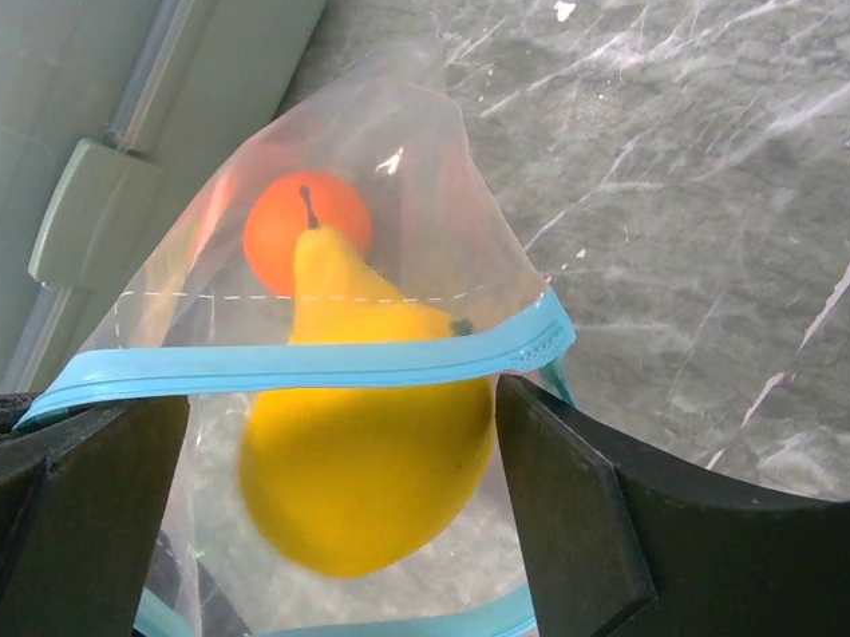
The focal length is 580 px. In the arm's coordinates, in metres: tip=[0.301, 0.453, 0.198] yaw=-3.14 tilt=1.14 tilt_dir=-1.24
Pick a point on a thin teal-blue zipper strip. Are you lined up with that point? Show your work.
Thin teal-blue zipper strip: at (107, 375)
Where the gripper would land, going straight down: (342, 386)
Gap right in the picture ≈ -0.020 m
Gap up in the picture ≈ 0.001 m
Picture right, in the arm's axes = (cos(yaw), sin(yaw)) = (cos(-3.14), sin(-3.14)) = (-1.000, -0.002)
Picture up, in the arm's axes = (-sin(yaw), cos(yaw)) = (0.002, -1.000)
Move = gap right × picture right + gap up × picture up = -0.020 × (-1.000, -0.002) + 0.001 × (0.002, -1.000) = (0.020, -0.001) m
New position = tip + move = (0.301, 0.453) + (0.020, -0.001) = (0.321, 0.452) m
Length of the move = √(0.020² + (-0.001)²) = 0.02002 m
Lined up (within 0.02 m)? 0.02002 ≥ 0.02, so no
